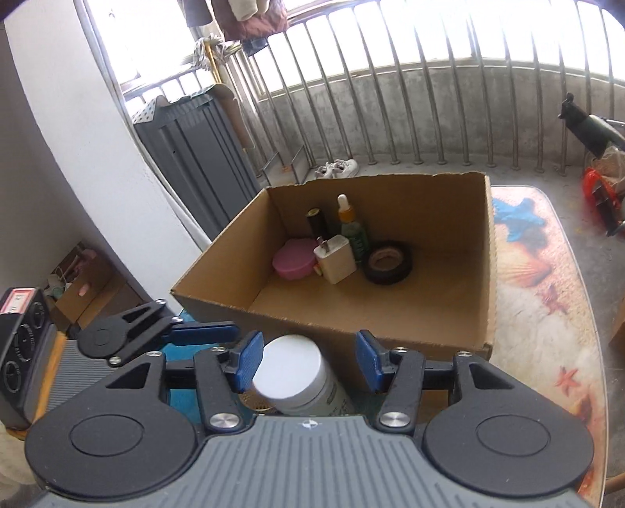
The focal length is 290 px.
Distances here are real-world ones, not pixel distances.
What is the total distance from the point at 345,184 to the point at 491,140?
1445mm

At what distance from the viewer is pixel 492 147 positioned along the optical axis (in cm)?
130.2

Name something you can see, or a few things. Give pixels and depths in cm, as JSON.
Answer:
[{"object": "flat white lid", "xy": [291, 371], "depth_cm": 18.2}, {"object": "tape roll", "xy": [389, 266], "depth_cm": 36.8}, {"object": "white plug", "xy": [335, 258], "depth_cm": 36.9}, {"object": "pink case", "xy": [293, 260], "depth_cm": 42.4}, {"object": "cardboard box", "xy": [429, 203], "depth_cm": 31.8}, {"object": "dropper bottle", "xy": [351, 230], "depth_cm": 37.6}]

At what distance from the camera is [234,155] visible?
4.325ft

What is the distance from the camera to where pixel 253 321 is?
23.5 centimetres

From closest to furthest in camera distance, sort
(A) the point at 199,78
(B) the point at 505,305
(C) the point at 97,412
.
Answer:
(C) the point at 97,412
(B) the point at 505,305
(A) the point at 199,78

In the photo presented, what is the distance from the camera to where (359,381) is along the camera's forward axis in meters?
0.240

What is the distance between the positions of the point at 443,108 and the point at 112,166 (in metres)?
1.610

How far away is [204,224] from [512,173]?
1609 millimetres

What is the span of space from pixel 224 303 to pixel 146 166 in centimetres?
85.5

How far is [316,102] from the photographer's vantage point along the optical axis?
5.446ft

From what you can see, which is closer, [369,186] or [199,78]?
[369,186]

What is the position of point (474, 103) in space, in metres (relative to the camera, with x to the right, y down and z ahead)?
(0.877, -0.869, 1.198)

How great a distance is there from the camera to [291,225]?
455 millimetres

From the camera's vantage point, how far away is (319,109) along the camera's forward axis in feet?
5.545

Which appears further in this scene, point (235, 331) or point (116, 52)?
point (116, 52)

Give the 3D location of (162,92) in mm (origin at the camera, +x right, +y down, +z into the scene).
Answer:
(-942, -1094, 1419)

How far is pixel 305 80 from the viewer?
5.157 ft
